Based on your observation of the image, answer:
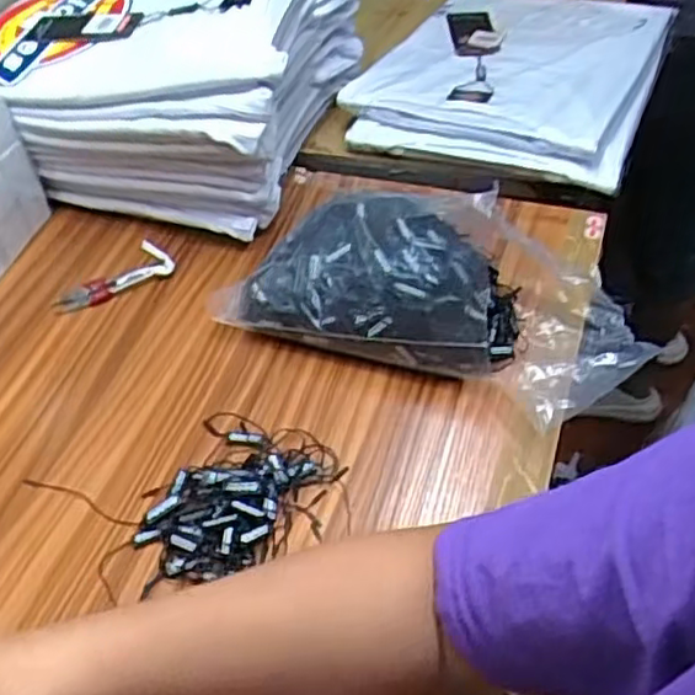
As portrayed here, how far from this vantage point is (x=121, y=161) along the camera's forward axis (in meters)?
0.72

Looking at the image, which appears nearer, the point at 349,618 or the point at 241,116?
the point at 349,618

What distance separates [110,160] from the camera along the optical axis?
724 millimetres

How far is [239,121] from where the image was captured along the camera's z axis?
64.1 centimetres

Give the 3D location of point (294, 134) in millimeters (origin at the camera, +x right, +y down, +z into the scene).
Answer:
(-53, -213, 811)

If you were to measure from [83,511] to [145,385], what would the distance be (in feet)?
0.40

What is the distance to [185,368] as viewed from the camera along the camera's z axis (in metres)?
0.66

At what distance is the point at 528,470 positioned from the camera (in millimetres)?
563

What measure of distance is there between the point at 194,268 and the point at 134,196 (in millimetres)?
97

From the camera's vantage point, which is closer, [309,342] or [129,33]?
[309,342]

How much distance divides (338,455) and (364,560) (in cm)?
20.9

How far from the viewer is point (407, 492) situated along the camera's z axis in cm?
55.6

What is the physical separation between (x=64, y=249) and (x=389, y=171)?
322 millimetres

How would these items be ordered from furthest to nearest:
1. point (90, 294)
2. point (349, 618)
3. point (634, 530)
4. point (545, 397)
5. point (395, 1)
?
point (395, 1)
point (90, 294)
point (545, 397)
point (349, 618)
point (634, 530)

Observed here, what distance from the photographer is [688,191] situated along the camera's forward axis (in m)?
1.27

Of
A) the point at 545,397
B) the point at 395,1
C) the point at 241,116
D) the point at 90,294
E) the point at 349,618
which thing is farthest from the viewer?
the point at 395,1

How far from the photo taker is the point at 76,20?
2.609 ft

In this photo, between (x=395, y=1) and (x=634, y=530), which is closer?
(x=634, y=530)

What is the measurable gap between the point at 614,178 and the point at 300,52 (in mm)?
320

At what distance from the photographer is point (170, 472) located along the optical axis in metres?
0.57

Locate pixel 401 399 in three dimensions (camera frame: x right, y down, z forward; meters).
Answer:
(0.042, 0.040, 0.622)

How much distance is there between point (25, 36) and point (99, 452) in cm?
44.4

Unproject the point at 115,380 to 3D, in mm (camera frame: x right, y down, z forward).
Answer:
(-188, 27, 657)
